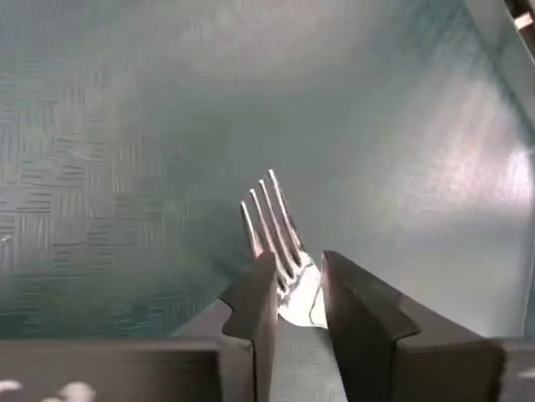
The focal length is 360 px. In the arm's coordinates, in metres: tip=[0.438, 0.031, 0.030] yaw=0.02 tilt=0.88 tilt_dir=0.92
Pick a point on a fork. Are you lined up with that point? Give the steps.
Fork: at (300, 294)
Going straight down, the gripper lands at: (249, 275)
Gap right in the image ≈ 0.021 m
Gap up in the image ≈ -0.006 m
Image right, in the arm's axes = (cos(yaw), sin(yaw)) = (cos(0.02), sin(0.02)) = (1.000, 0.020)
Image up, in the arm's axes = (-sin(yaw), cos(yaw)) = (-0.020, 1.000)
Move = gap right × image right + gap up × image up = 0.021 × (1.000, 0.020) + (-0.006) × (-0.020, 1.000) = (0.021, -0.006) m
Goal = tip + move = (0.438, 0.031) + (0.021, -0.006) = (0.459, 0.025) m
Length of the move = √(0.021² + (-0.006)²) = 0.022 m
Lined up (within 0.02 m)? 0.022 ≥ 0.02, so no
